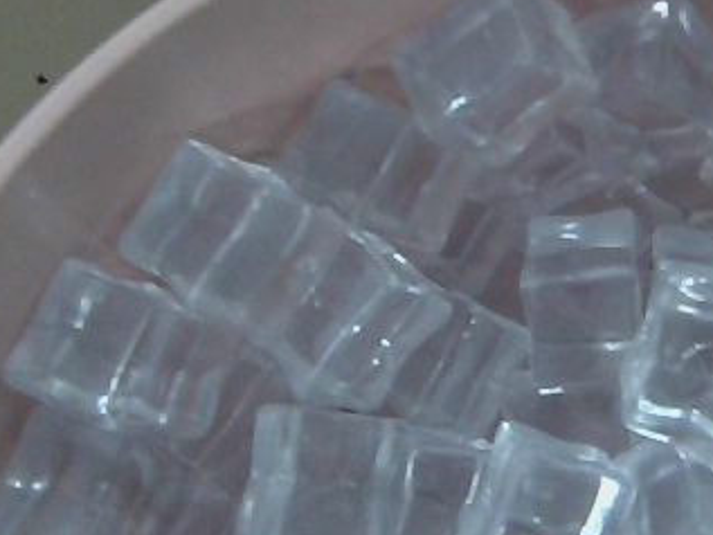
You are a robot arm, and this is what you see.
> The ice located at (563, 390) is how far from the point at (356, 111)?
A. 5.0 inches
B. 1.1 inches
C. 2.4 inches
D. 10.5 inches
C. 2.4 inches
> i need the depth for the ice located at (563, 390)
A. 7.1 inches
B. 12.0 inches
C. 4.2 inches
A. 7.1 inches
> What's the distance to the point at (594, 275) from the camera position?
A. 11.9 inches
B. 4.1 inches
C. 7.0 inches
C. 7.0 inches
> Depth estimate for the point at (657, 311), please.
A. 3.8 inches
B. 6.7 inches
B. 6.7 inches
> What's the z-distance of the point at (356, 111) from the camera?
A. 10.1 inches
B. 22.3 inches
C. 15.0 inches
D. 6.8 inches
D. 6.8 inches
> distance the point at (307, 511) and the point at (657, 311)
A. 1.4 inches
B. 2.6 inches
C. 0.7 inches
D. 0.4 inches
B. 2.6 inches
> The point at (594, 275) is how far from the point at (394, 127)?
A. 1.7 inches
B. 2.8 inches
A. 1.7 inches
